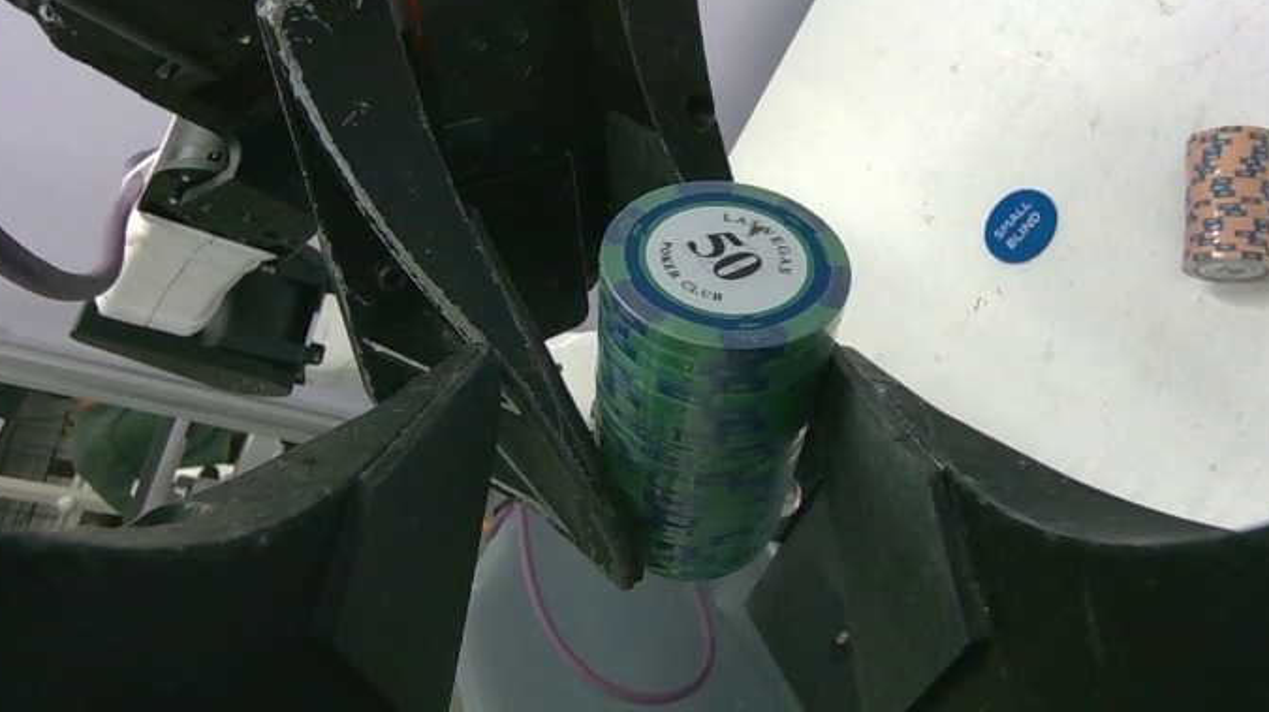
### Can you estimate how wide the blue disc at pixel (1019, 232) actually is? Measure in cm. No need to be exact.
4 cm.

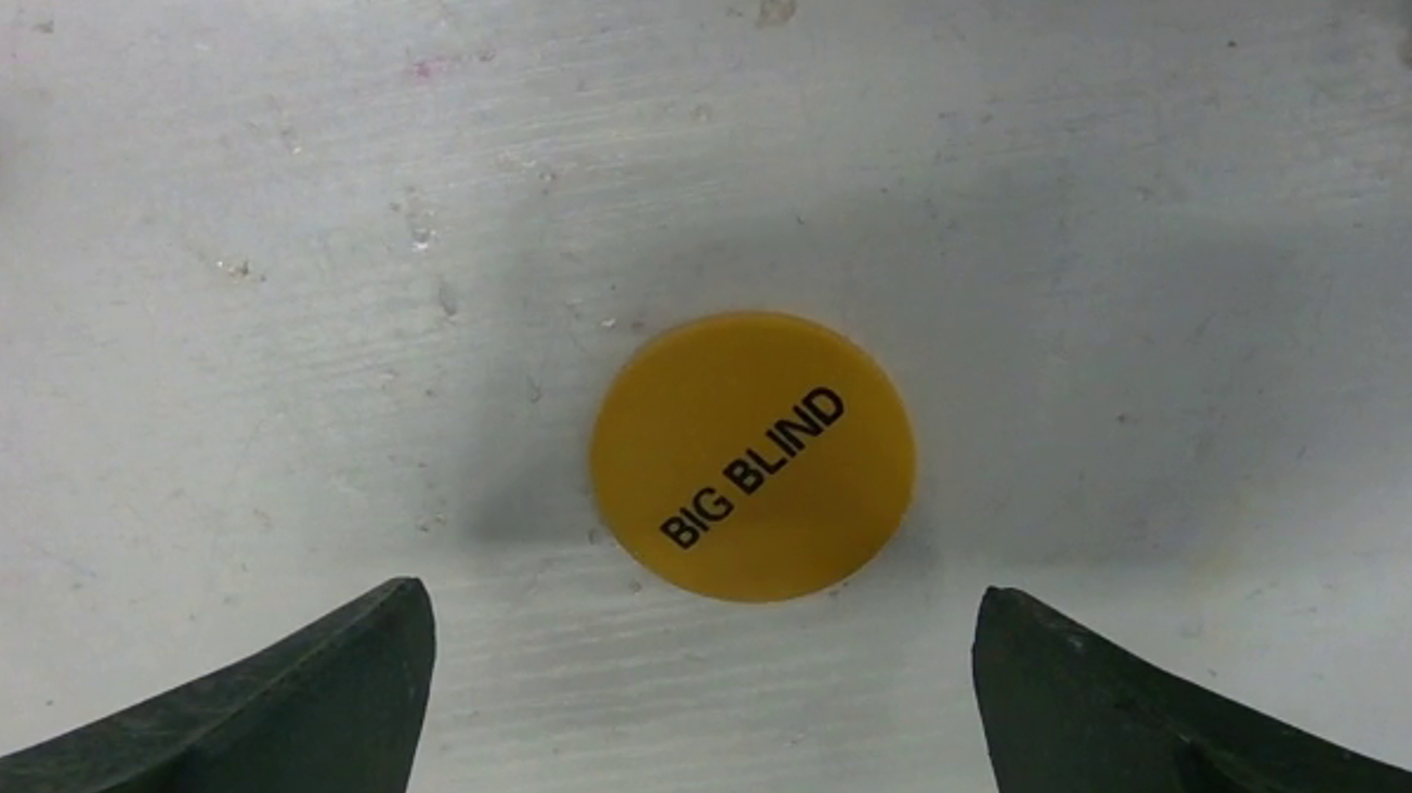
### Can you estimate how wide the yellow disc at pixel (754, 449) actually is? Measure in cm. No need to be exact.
5 cm.

